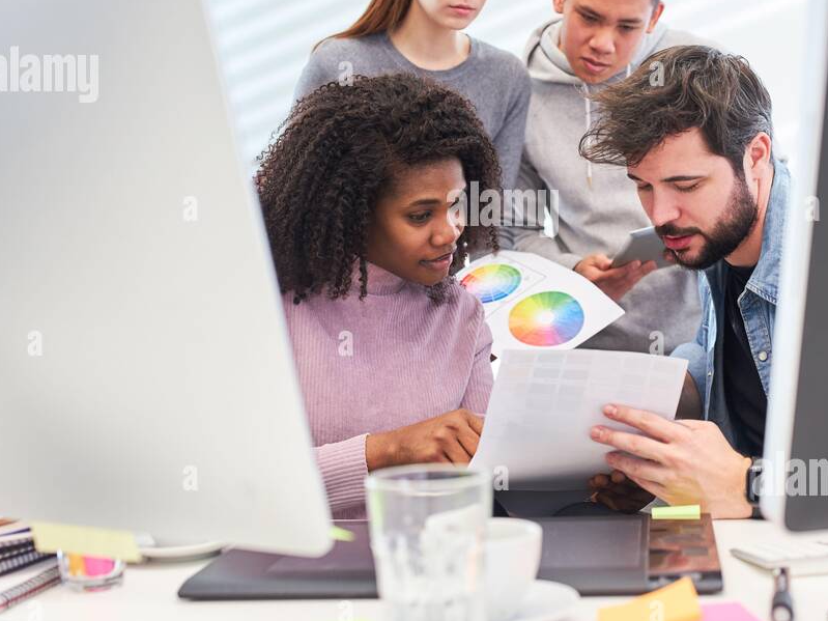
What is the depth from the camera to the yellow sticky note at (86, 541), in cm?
95.5
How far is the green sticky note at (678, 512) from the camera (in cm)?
125.8
